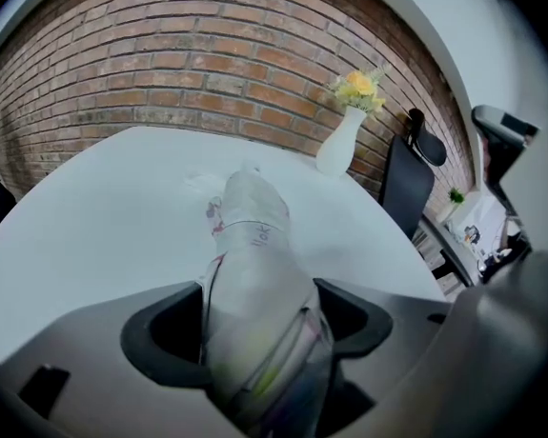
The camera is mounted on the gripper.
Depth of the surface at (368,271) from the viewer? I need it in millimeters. Somewhere near 208 millimeters.
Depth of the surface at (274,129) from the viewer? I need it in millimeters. Somewhere near 438 millimeters.
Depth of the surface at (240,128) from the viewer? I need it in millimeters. Somewhere near 415 millimeters.
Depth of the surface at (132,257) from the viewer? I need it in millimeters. Somewhere near 113 millimeters.
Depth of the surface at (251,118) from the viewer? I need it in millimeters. Somewhere near 399 millimeters.
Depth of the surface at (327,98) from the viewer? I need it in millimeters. Somewhere near 381 millimeters.
